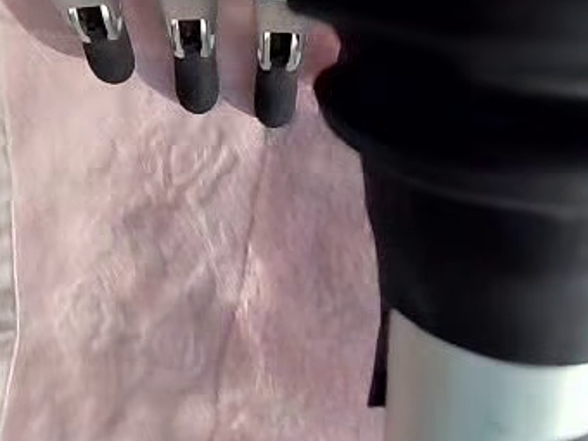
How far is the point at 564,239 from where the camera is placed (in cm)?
5.6

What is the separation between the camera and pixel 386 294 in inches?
2.92

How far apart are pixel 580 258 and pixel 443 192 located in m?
0.016

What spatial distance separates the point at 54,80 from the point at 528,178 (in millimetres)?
150

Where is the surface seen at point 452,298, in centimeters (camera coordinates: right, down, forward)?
(1.8, 0.9, 6.2)

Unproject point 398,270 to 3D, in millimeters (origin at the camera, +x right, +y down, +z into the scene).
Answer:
(13, 6, 67)

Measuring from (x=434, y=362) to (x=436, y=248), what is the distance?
0.054 feet

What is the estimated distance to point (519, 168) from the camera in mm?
51

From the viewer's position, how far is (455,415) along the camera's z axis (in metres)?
0.070

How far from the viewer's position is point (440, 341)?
66 millimetres

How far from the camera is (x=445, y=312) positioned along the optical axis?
6.4 cm

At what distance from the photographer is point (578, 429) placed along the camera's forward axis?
7.3cm

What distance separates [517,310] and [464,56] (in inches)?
1.11

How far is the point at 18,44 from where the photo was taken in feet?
0.501

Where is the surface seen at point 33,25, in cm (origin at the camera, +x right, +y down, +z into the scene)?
(-8.0, -6.0, 15.1)

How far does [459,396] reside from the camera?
6.8 centimetres
